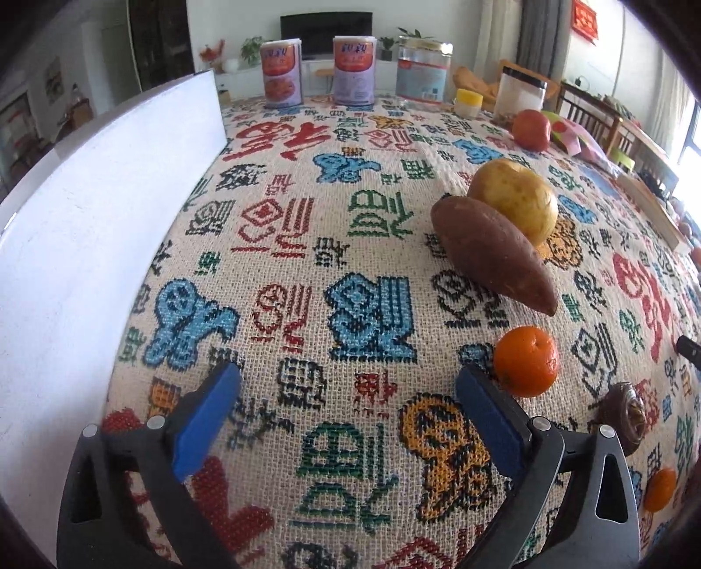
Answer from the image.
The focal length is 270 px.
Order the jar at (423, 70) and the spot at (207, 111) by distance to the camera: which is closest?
the spot at (207, 111)

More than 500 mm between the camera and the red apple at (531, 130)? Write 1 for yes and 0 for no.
0

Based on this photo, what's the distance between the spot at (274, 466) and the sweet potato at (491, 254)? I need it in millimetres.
about 141 mm

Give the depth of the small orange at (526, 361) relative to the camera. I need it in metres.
about 0.09 m

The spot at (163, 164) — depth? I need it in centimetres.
about 15 cm

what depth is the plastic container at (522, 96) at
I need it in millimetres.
about 297 mm

